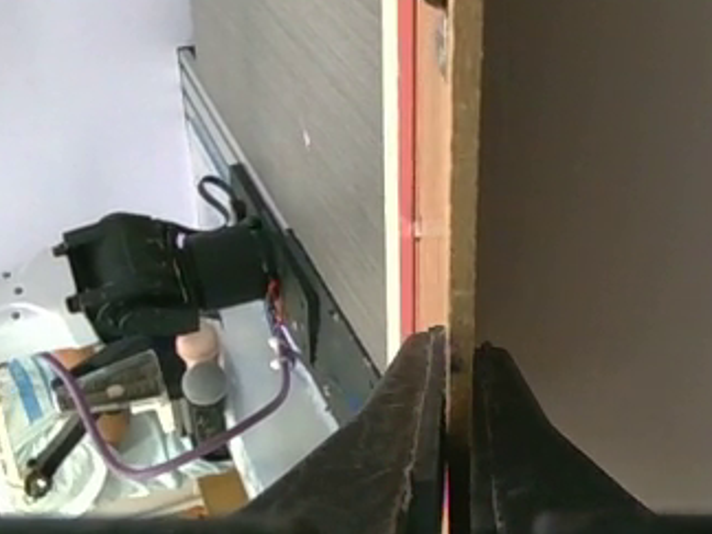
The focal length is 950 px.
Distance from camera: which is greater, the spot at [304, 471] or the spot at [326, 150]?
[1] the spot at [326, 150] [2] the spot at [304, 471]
1
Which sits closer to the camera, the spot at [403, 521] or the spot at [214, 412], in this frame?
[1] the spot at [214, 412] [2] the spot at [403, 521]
2
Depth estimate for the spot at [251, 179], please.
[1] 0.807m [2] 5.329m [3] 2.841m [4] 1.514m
1
